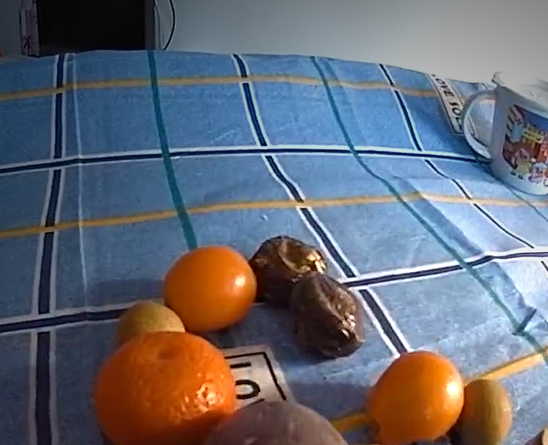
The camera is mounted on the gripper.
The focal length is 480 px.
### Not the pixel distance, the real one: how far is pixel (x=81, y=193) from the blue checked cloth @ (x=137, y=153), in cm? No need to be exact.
6 cm.

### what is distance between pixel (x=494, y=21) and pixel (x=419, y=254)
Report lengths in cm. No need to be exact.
101 cm.

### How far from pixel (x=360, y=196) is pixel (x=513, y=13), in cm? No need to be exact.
97 cm.

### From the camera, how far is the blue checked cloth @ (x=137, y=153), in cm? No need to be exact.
33 cm.

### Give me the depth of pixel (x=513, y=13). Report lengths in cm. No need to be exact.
97 cm.

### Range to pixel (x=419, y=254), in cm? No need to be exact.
28 cm.

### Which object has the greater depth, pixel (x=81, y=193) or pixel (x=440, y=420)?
Pixel (x=81, y=193).

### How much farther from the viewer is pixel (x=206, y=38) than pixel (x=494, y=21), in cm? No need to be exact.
55 cm.

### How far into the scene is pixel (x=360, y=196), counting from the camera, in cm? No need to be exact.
33 cm.

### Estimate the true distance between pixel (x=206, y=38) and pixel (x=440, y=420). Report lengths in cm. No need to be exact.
160 cm.

